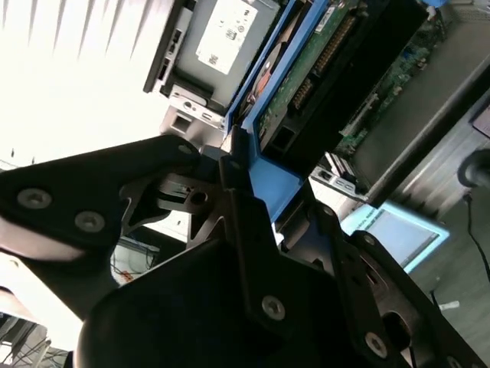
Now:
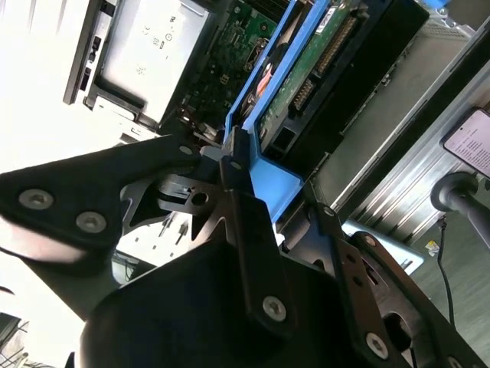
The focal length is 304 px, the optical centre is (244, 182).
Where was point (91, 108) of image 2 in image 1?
[167, 95]
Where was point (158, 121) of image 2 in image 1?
[225, 106]
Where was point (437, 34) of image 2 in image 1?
[476, 19]
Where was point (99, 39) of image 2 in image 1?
[179, 32]
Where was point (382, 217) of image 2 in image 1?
[411, 194]
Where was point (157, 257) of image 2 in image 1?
hidden
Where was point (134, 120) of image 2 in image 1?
[206, 106]
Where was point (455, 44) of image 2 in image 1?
out of view
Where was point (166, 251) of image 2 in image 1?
hidden
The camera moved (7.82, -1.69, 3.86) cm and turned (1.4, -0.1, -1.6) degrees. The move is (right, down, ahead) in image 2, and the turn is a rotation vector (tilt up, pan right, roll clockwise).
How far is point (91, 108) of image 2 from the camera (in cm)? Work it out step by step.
In image 1: (167, 95)
Lens distortion: small
Without the rotation = (167, 95) rotated by (-1.4, 0.1, 1.6) degrees = (170, 101)
Disparity in x = 170 - 91 = 79 px
Pixels from centre = 170 - 244 = -74 px
Depth = (focal length * move right - pixels from centre * move ahead) / disparity = (304 * 7.82 - (-74) * 3.86) / 79 = (2377.28 - (-285.64)) / 79 = 2662.92 / 79 = 33.7 cm
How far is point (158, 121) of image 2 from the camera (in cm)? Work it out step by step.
In image 1: (225, 106)
Lens distortion: small
Without the rotation = (225, 106) rotated by (-1.4, 0.1, 1.6) degrees = (228, 113)
Disparity in x = 228 - 158 = 70 px
Pixels from centre = 228 - 244 = -16 px
Depth = (focal length * move right - pixels from centre * move ahead) / disparity = (304 * 7.82 - (-16) * 3.86) / 70 = (2377.28 - (-61.76)) / 70 = 2439.04 / 70 = 34.8 cm
